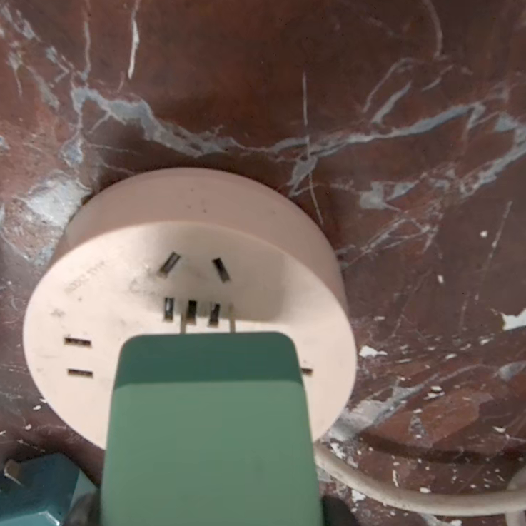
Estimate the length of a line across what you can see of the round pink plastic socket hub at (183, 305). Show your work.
Real span ≈ 9.0 cm
Opposite edges: (26, 312), (346, 299)
Span in the image = √((346 - 26)² + (312 - 299)²) = 320 px
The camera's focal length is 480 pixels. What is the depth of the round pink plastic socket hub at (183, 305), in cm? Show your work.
Depth = focal length × real span / span in the image = 480 × 9.0 / 320 = 13.5 cm
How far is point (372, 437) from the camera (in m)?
0.201
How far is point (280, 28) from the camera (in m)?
0.121
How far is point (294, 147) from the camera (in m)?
0.137
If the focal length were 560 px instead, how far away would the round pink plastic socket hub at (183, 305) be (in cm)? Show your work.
Depth = focal length × real span / span in the image = 560 × 9.0 / 320 = 15.8 cm
